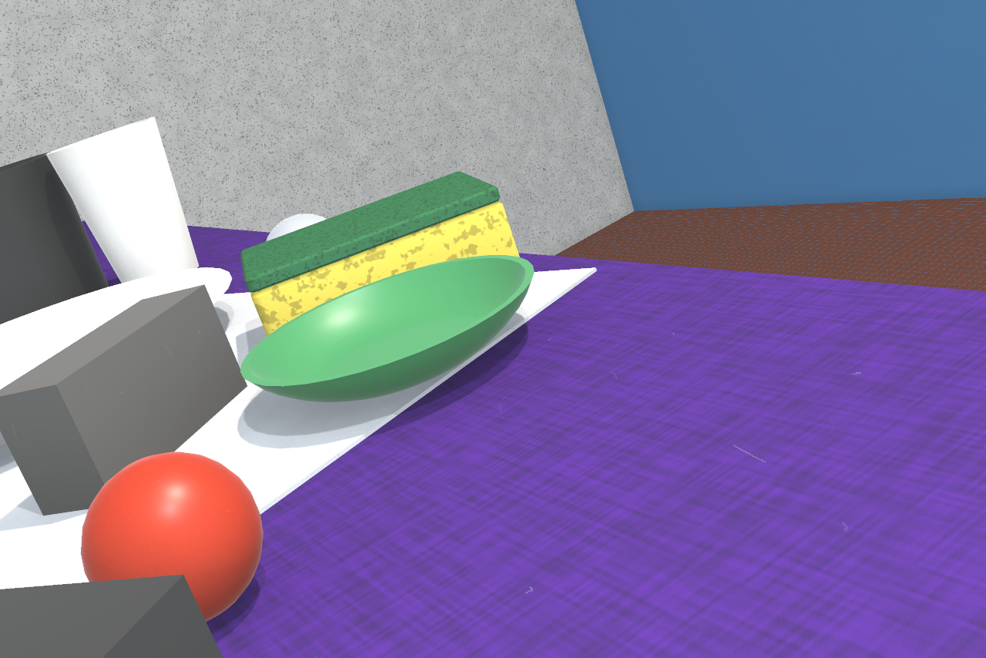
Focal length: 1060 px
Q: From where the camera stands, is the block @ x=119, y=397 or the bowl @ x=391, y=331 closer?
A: block
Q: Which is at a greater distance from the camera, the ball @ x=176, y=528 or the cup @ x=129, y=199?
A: cup
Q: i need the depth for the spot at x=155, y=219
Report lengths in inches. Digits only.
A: 25.8
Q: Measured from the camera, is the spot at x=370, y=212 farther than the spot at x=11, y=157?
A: Nope.
